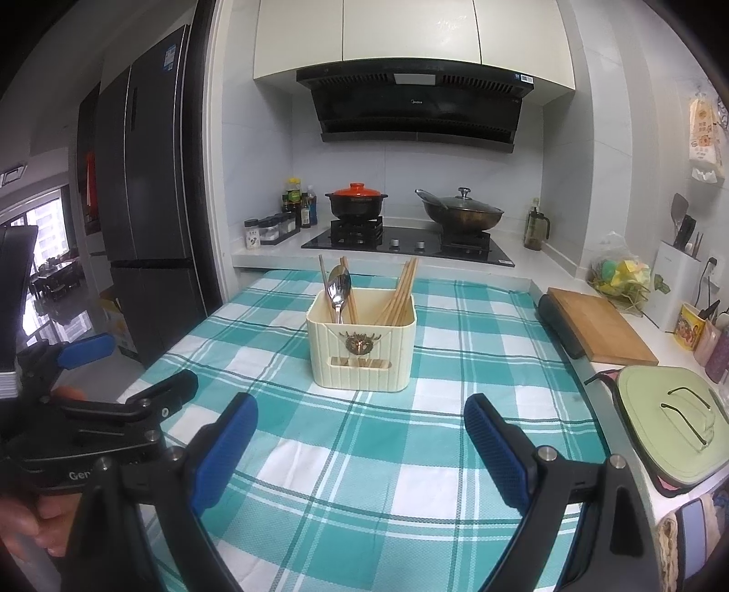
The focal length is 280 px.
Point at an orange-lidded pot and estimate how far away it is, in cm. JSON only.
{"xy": [356, 205], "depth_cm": 98.7}
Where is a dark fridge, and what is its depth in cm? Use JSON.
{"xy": [146, 214], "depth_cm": 87.5}
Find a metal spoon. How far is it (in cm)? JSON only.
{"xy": [340, 287], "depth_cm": 46.3}
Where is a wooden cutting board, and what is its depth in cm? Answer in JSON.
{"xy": [597, 330], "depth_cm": 42.4}
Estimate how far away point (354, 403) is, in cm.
41.1
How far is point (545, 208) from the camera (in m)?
1.005
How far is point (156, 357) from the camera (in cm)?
130.4
